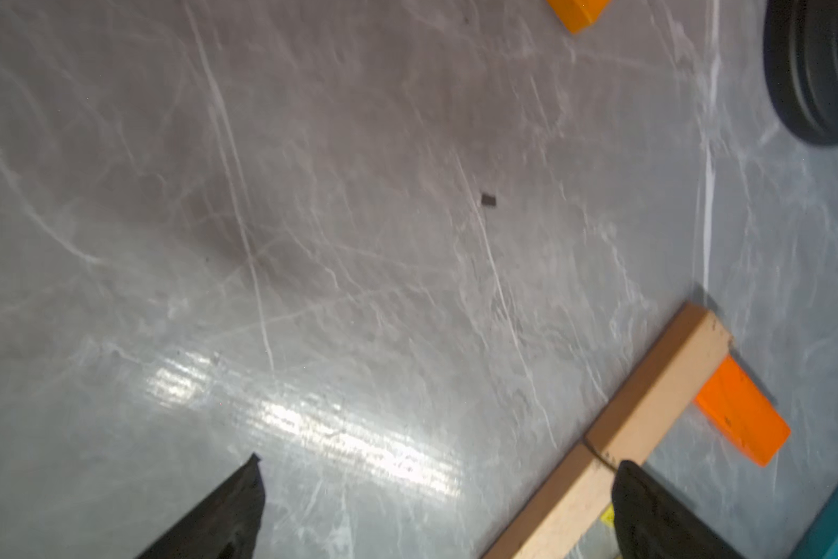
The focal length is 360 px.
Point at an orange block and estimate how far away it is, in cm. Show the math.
Position in the image: (730, 399)
Edge pixels: (722, 432), (763, 395)
Span in the image = √((763 - 722)² + (432 - 395)²) = 55 px
True span ≈ 3.2 cm
Distance = focal length · true span / span in the image = 360 · 3.2 / 55 = 20.9 cm
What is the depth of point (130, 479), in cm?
13.9
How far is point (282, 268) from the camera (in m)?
0.135
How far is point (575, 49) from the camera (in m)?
0.145
